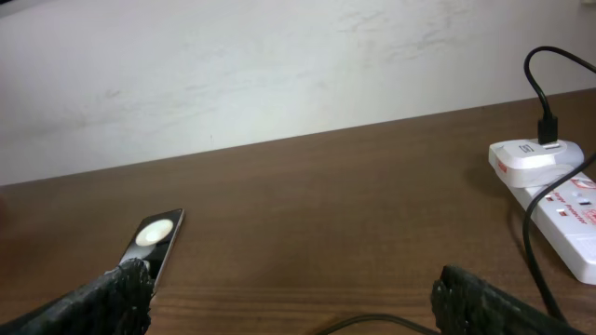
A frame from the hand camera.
Operator: How far is the phone at pixel 152,242 laterally from where the fingertips are?
Robot: 8.0 inches to the left
Operator: From the tips of the fingers, how far forward along the approach axis is the white plug block at pixel 531,164?
Robot: 8.1 inches
Operator: Which way is the white plug block at pixel 531,164 from the gripper, left or right?
Robot: right
Operator: Could you estimate how far the phone at pixel 152,242 is from the camera?
Robot: 16.6 inches
